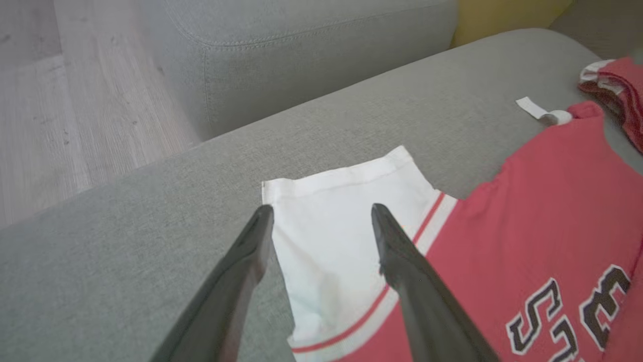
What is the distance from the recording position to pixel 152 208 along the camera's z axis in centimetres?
18.9

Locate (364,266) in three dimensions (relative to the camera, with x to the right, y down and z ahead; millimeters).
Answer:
(32, 54, 178)

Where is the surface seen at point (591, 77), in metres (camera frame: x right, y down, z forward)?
(0.344, -0.146, 0.291)

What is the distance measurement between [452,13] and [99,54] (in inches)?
37.90

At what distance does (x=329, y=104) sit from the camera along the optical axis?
25.9 cm

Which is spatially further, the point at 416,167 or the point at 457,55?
the point at 457,55

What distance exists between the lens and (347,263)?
0.178 metres

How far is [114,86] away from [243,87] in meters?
0.586

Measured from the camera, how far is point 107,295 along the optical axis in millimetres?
160

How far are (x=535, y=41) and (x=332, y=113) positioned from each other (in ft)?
1.142

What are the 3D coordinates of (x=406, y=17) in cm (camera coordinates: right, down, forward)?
(15.3, -31.1, 43.0)

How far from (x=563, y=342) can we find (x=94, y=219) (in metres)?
0.369

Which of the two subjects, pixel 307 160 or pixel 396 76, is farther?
pixel 396 76

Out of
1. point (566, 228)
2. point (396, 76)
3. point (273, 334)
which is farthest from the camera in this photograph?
point (396, 76)

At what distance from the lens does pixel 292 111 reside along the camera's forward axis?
258mm

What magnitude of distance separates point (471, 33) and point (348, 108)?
454 millimetres

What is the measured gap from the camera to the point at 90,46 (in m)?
0.711

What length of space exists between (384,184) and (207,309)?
0.172m

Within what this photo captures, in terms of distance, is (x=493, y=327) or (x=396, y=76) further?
(x=396, y=76)

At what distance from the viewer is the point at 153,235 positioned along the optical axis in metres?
0.180

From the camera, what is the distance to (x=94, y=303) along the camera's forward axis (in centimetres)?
15.8

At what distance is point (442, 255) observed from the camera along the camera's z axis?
0.181 metres

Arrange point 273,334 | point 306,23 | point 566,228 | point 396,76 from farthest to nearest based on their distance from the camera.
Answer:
point 306,23
point 396,76
point 566,228
point 273,334
